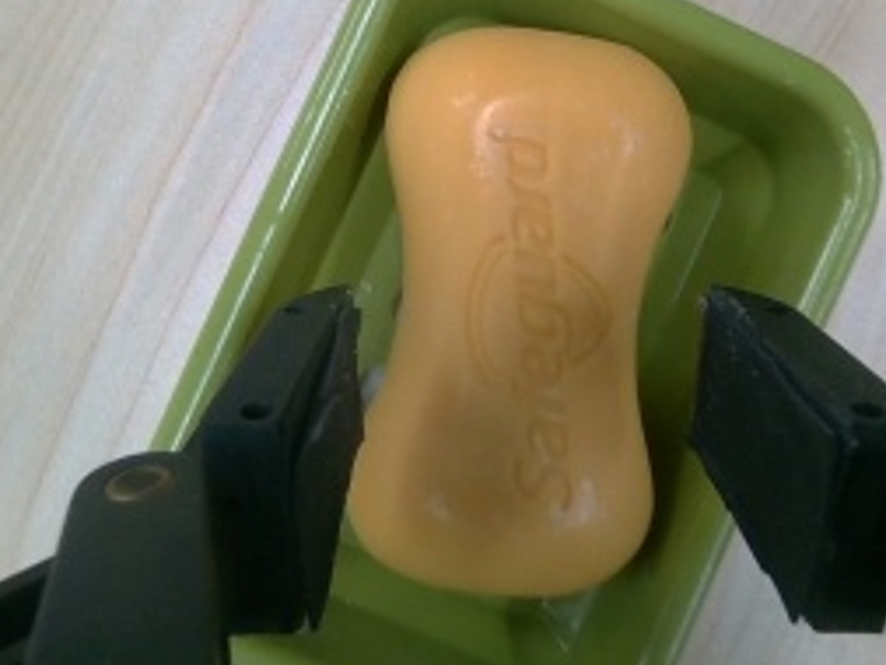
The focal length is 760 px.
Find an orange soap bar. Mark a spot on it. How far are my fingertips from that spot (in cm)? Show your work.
Where the fingertips would meet: pixel (520, 348), depth: about 11.4 cm
Orange soap bar: pixel (527, 299), depth: about 9.6 cm
Forward = object depth - fingertip depth = 9.6 - 11.4 = -1.8 cm
Right of the fingertips: about -0.1 cm
Down from the fingertips: about -0.7 cm
Total distance = sqrt(forward^2 + right^2 + down^2) = sqrt((-1.8)^2 + (-0.1)^2 + (-0.7)^2) = 1.9 cm
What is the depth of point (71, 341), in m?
0.154
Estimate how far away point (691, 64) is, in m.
0.134
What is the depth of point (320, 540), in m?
0.079
